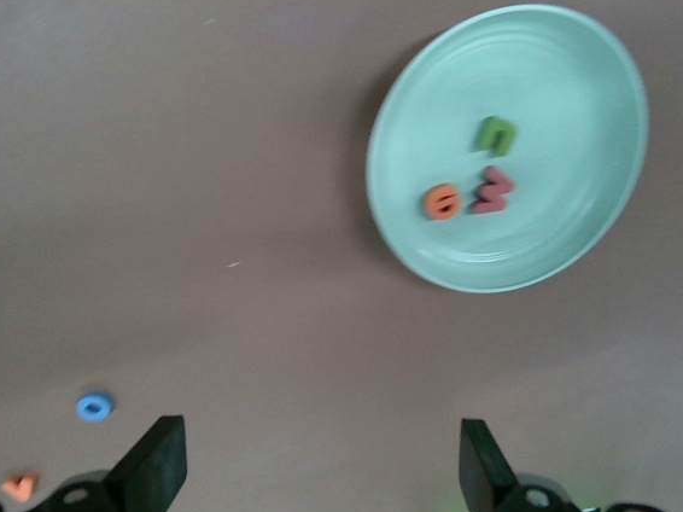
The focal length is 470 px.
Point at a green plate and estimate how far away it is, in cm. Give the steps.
Location: (572, 102)
Opposite edges: (397, 257), (616, 39)
Span in the image = √((616 - 397)² + (257 - 39)²) = 309 px
Physical span ≈ 19.8 cm
Depth = focal length × physical span / span in the image = 470 × 19.8 / 309 = 30.1 cm
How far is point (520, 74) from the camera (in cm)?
31.3
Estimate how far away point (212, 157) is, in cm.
31.6
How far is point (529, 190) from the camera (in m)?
0.353
